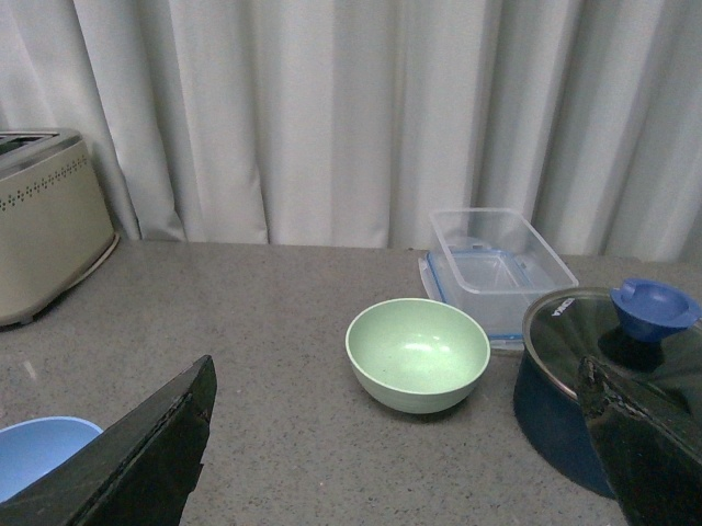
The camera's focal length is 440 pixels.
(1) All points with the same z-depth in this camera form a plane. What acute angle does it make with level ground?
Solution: about 61 deg
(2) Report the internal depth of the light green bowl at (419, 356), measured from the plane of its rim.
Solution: about 5 cm
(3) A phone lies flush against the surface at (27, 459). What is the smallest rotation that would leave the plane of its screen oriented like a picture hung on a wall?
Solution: about 27 deg
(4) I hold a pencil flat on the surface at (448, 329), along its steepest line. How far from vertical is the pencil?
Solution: about 22 deg
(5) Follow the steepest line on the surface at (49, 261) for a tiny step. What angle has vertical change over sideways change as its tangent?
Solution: about 90 deg
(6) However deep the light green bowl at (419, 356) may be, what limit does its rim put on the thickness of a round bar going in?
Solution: about 13 cm
